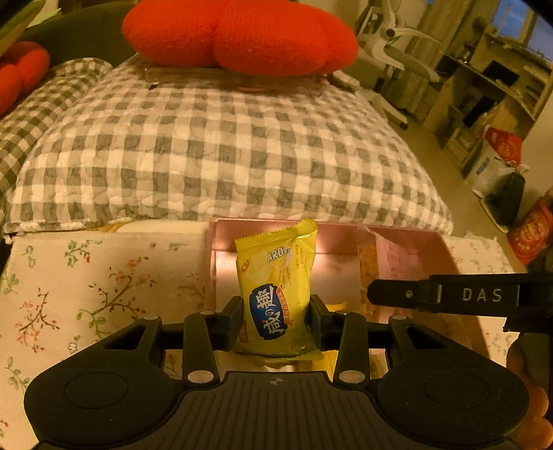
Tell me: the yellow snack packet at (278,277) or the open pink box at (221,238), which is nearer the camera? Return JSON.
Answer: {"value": "yellow snack packet"}
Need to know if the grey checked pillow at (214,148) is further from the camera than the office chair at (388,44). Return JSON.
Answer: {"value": false}
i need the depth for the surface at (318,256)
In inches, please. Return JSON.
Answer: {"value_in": 10.0}
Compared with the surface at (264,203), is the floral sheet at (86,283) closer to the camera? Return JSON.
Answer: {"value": true}
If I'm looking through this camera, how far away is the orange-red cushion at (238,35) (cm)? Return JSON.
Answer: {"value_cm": 21.1}
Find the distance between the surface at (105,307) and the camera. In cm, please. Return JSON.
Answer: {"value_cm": 17.1}
